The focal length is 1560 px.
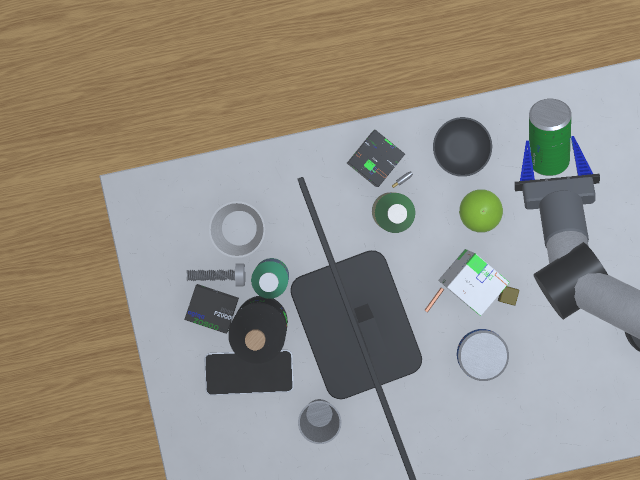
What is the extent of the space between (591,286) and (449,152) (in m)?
0.44

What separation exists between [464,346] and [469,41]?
966 mm

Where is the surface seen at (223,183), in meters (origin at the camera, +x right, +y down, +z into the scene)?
(-0.162, -0.095, 2.623)

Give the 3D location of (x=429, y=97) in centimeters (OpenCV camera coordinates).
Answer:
(23.5, -30.6, 335.4)

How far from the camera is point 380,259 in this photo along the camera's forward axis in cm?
261.9

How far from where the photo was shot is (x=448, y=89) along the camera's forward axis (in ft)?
11.00

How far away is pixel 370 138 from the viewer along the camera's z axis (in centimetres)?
249.7

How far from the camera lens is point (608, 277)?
7.477 feet

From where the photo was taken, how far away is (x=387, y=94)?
3354 millimetres

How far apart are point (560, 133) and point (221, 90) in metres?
1.09

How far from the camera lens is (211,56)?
3349 mm

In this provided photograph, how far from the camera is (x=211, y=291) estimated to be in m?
2.59

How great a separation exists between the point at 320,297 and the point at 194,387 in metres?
0.26

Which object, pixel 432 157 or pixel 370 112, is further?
pixel 370 112

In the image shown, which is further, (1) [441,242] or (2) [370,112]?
(2) [370,112]

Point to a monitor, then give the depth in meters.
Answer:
(337,331), 2.623 meters

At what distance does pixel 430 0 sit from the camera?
3.35 meters

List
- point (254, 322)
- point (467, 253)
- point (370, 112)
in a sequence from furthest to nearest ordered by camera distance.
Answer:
point (370, 112)
point (467, 253)
point (254, 322)
